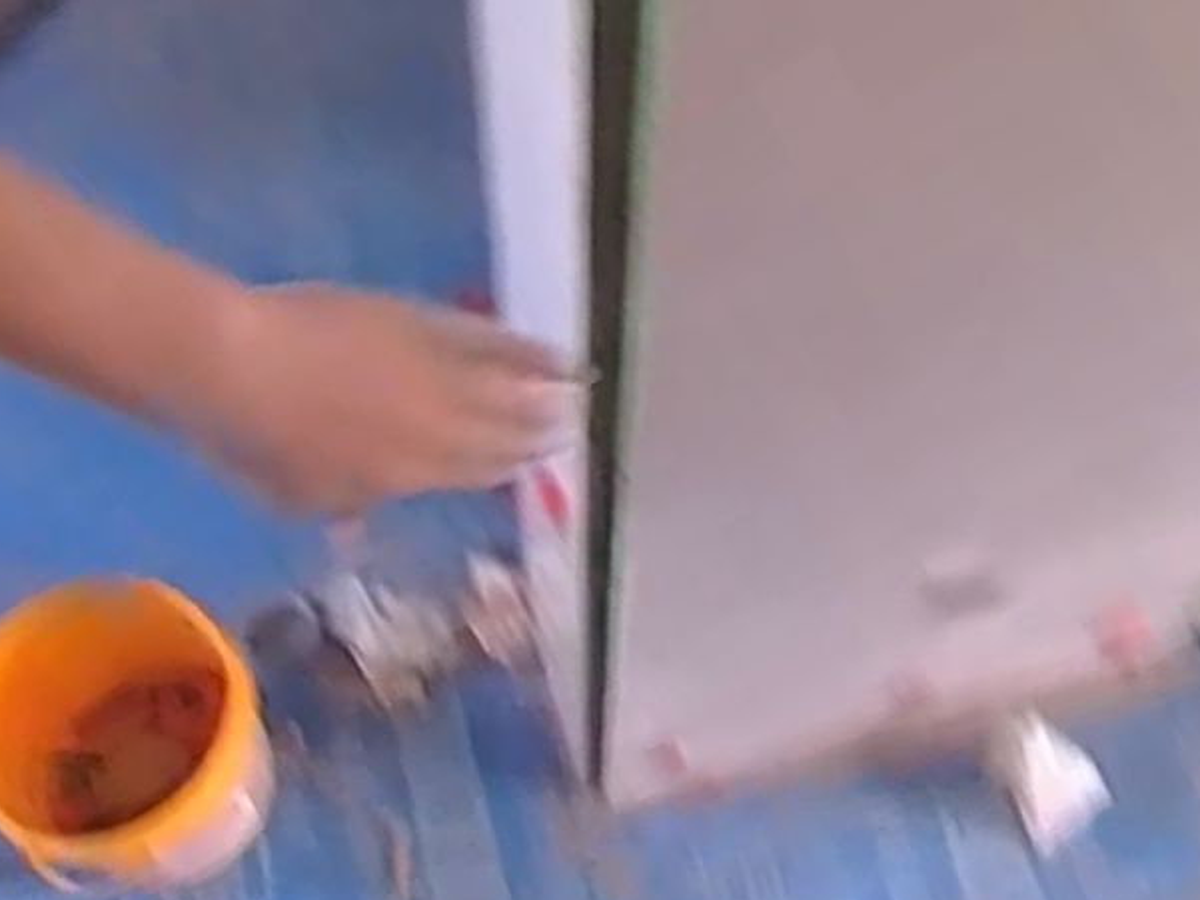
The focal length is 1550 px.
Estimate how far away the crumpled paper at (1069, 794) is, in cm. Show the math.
Edge pixels: (1028, 714), (1107, 809)
Real size ≈ 11.7 cm
Apparent size = √((1107 - 1028)² + (809 - 714)²) = 124 px
Depth = focal length × real size / apparent size = 1550 × 11.7 / 124 = 146.2 cm
